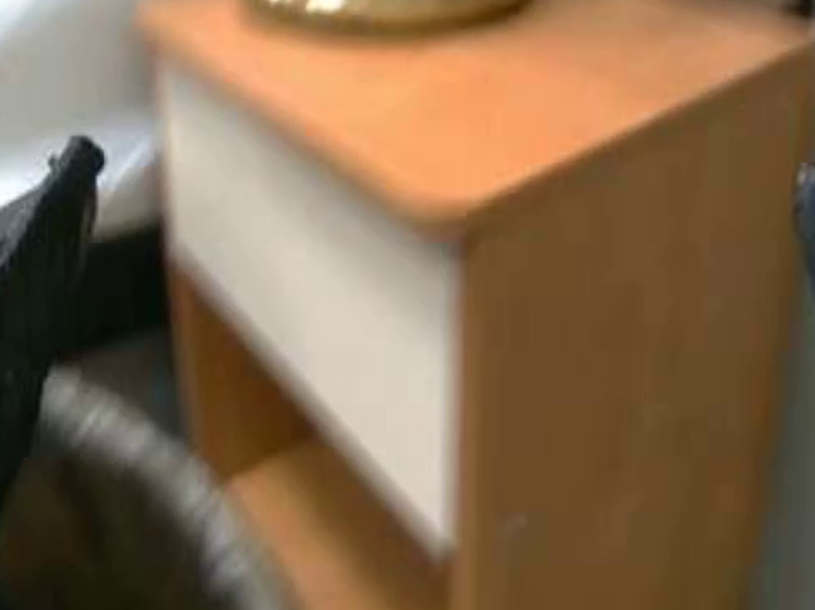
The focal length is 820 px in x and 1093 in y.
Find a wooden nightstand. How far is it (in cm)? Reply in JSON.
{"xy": [483, 263], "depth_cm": 36.7}
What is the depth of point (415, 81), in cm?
48.3
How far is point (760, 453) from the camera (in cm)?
62.3
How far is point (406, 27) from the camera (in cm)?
54.1
